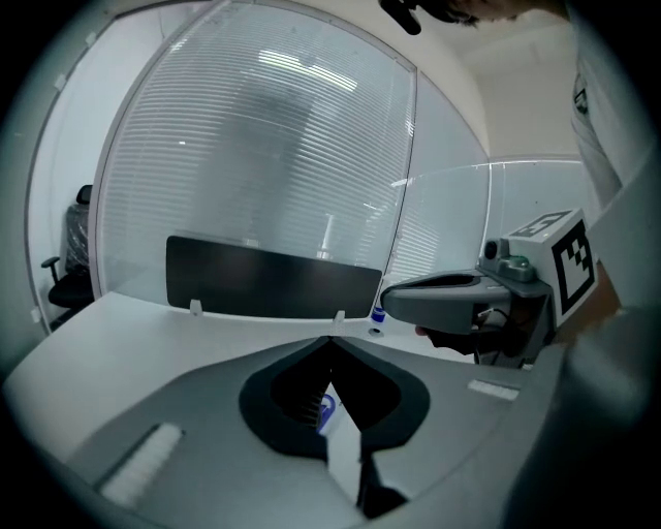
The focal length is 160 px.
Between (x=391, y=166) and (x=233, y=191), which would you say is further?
(x=391, y=166)

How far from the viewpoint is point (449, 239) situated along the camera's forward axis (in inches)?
34.59

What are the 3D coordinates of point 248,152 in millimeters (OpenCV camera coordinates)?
(-257, -343, 393)

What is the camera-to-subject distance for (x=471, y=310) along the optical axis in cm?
8.2

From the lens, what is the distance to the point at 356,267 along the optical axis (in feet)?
1.93

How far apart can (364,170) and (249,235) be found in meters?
0.48

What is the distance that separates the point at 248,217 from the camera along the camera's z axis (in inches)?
17.51

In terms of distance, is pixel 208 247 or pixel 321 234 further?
pixel 321 234

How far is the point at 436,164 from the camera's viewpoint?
0.70m

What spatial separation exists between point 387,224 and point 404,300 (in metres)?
0.61

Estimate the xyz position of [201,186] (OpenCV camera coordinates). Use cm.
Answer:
(-38.7, -22.8, 36.2)

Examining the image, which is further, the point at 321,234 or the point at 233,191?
the point at 321,234

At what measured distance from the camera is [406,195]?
659mm

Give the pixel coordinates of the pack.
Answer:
[325,411]

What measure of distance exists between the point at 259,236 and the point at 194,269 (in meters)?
0.22

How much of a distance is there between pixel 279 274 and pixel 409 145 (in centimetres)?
82.9

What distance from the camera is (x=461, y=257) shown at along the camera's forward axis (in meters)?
1.00

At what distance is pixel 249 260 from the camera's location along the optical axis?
1.424ft
